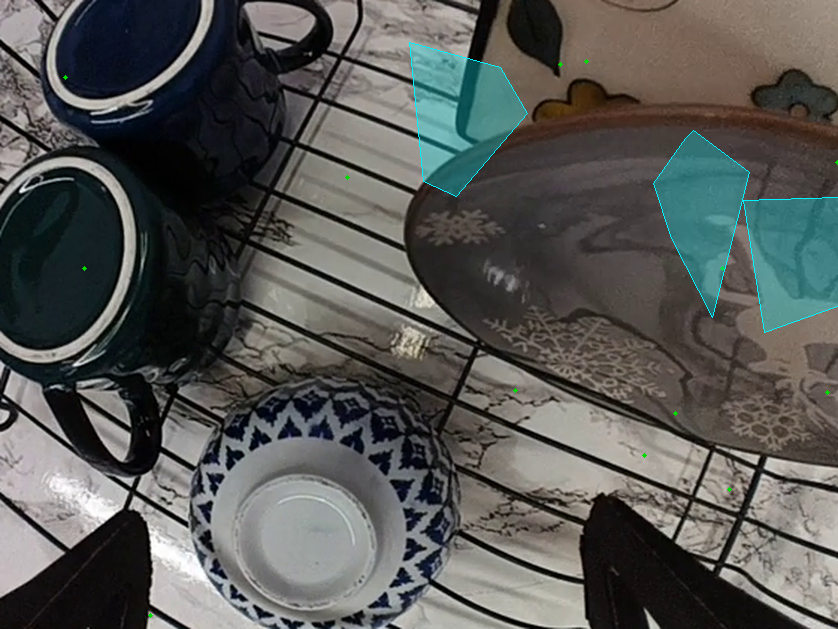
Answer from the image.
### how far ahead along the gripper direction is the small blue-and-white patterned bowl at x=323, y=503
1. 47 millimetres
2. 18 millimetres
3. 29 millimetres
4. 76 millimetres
1

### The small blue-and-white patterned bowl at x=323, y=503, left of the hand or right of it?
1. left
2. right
1

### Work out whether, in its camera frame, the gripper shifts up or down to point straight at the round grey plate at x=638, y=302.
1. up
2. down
1

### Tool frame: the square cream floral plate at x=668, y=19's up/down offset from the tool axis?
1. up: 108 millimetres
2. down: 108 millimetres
1

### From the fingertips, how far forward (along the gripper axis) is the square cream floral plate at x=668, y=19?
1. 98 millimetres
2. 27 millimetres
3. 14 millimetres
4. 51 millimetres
1

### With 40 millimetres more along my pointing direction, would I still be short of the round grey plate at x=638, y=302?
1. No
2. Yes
2

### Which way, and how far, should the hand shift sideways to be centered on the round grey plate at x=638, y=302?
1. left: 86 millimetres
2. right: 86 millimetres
2

